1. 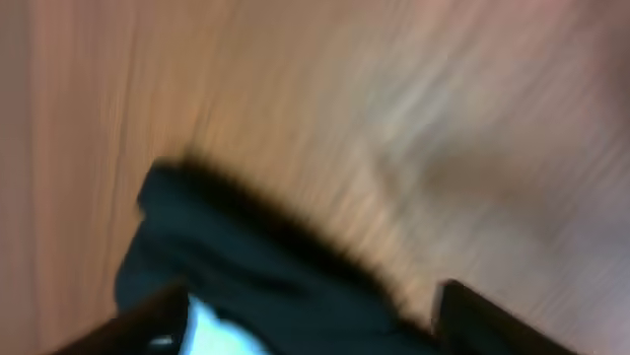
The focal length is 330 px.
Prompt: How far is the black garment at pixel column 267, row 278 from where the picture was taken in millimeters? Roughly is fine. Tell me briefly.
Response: Looks like 216 millimetres.

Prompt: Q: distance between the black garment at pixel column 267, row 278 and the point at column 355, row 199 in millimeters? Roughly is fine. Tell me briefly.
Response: It's about 83 millimetres.

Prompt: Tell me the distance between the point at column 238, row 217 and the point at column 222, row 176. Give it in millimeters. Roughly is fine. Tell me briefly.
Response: The distance is about 33 millimetres.

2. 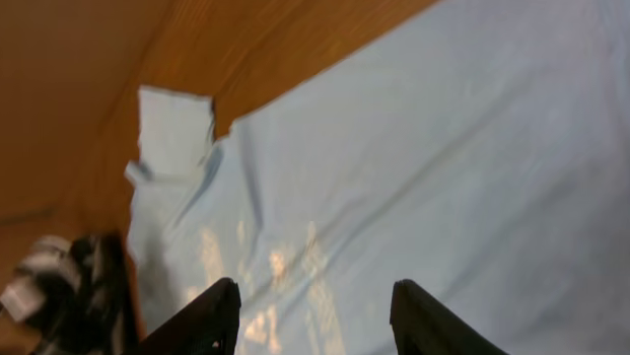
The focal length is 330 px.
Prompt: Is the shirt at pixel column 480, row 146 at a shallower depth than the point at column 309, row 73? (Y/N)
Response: Y

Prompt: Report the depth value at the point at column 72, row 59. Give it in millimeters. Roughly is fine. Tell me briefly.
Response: The point at column 72, row 59 sits about 471 millimetres away.

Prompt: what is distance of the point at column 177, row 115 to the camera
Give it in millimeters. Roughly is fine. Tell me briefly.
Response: I'd say 462 millimetres.

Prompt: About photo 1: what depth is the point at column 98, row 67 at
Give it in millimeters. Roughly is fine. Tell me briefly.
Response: It's 283 millimetres away.

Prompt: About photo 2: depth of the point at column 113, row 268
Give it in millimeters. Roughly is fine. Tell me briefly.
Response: 628 millimetres, roughly.

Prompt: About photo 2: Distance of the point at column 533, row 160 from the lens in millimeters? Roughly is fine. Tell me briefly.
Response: Somewhere near 209 millimetres.

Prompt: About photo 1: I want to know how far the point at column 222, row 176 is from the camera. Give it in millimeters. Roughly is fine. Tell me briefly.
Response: About 233 millimetres from the camera.

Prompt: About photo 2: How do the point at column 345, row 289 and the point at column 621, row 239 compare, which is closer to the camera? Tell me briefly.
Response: Looks like the point at column 621, row 239.

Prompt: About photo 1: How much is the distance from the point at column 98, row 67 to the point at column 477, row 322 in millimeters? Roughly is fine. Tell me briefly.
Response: My estimate is 333 millimetres.

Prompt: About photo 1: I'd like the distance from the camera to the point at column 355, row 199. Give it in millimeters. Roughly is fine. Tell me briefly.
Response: Somewhere near 183 millimetres.

